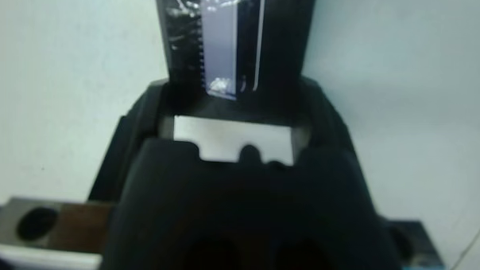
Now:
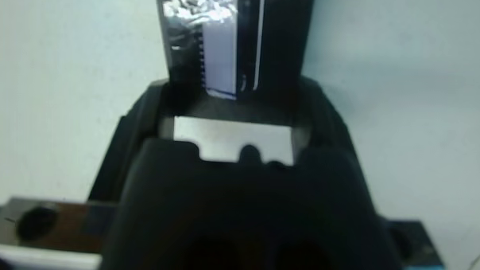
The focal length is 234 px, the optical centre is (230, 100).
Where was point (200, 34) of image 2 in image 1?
moved
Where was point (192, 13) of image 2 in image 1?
moved
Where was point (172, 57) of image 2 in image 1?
on the gripper
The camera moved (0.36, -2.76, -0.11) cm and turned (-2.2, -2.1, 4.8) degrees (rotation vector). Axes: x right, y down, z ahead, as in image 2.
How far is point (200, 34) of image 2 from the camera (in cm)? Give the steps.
Same point in image 1: it moved, so can't triangulate
Depth by eye ≈ 9.2 cm
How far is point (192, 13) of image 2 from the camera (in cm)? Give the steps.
Same point in image 1: it moved, so can't triangulate
Depth by eye ≈ 8.9 cm
